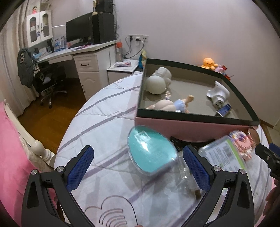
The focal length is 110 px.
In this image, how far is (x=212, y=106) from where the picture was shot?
225 mm

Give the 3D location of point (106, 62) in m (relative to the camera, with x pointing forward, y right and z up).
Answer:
(1.019, -0.327, 0.555)

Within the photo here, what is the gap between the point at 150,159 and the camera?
0.361 feet

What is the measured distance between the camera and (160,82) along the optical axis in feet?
0.734

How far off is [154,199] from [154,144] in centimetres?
7.2

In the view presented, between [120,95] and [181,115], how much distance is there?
0.158 meters

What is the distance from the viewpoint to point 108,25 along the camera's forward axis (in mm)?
840

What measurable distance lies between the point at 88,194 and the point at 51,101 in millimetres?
1883

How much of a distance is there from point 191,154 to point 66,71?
7.709ft

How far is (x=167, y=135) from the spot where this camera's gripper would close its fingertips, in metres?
0.054

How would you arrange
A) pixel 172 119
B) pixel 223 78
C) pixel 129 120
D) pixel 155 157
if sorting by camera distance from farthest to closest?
1. pixel 223 78
2. pixel 129 120
3. pixel 172 119
4. pixel 155 157

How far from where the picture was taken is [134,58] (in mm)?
1252

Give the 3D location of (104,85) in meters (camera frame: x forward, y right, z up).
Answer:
(1.117, -0.359, 0.323)

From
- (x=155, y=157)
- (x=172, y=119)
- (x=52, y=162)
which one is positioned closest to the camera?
(x=155, y=157)

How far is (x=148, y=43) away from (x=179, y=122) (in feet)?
4.213

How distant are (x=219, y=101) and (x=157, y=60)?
0.679ft

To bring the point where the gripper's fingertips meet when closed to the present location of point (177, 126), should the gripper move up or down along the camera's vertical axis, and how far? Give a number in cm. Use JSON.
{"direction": "up", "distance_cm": 1.9}

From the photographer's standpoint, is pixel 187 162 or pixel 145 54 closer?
pixel 187 162

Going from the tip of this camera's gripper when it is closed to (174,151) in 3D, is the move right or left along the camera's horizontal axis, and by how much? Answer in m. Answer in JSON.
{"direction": "right", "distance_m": 0.044}

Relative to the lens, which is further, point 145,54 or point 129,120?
point 145,54

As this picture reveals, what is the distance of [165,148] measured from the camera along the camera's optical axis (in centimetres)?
12.0

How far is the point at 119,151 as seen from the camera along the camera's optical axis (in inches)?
5.86

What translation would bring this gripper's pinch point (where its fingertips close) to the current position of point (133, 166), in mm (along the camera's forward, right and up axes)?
(3, -5, -34)

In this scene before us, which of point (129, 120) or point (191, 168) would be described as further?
point (129, 120)

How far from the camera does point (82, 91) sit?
151.6cm

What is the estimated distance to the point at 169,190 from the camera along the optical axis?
4.24 inches

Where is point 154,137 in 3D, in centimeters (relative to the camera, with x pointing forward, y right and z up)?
(13.2, 2.2, -2.8)
